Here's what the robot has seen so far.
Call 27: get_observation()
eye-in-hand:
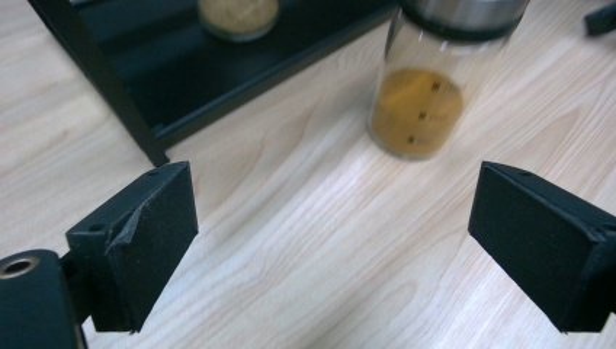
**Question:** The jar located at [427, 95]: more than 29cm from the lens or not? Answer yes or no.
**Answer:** No.

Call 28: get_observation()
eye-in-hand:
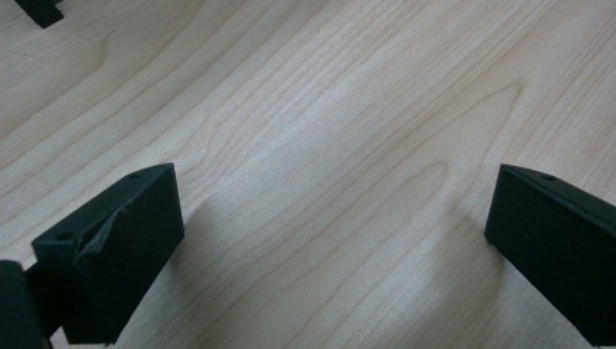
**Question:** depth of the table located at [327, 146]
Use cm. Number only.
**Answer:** 11.9

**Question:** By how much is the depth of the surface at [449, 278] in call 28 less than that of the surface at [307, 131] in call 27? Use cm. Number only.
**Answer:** 11.4

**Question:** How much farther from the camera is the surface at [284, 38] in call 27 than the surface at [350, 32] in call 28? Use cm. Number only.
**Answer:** 12.6

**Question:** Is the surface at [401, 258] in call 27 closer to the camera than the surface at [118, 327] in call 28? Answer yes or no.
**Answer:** No.

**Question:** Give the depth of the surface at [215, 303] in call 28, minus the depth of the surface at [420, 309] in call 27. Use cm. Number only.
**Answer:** -5.5

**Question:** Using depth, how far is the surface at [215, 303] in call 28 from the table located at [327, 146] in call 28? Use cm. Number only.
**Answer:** 6.5

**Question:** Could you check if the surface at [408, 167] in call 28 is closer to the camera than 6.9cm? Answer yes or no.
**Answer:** No.

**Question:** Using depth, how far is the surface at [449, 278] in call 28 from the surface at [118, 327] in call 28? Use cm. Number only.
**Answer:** 9.1

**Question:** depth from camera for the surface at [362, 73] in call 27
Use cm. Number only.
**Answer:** 25.0

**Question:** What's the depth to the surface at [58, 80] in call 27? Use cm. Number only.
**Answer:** 24.2

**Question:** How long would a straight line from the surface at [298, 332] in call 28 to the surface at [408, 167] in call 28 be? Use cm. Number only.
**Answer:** 6.7

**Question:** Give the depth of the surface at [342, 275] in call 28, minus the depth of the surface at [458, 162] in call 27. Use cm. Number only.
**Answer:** -10.0

